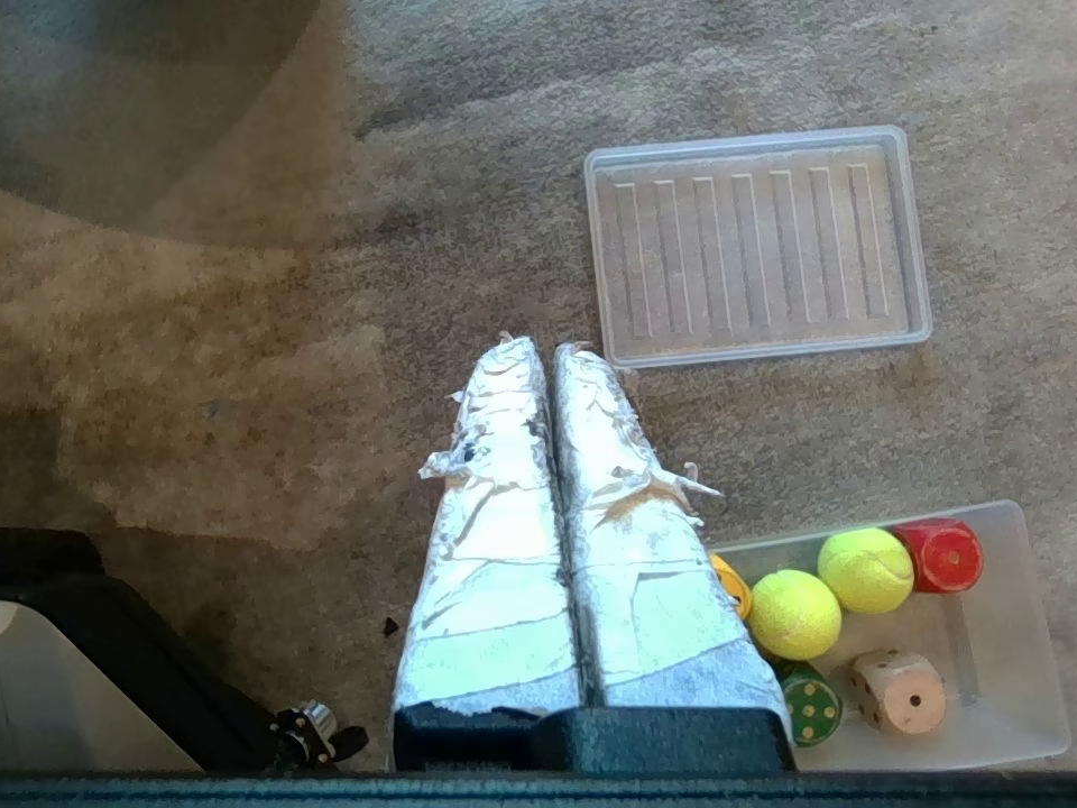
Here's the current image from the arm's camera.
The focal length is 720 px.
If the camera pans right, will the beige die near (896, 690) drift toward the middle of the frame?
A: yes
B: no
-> A
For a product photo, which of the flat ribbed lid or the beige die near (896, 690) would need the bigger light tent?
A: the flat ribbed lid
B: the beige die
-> A
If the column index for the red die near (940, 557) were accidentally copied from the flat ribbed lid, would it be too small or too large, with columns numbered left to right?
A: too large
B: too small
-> B
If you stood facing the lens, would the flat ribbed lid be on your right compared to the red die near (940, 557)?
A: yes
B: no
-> A
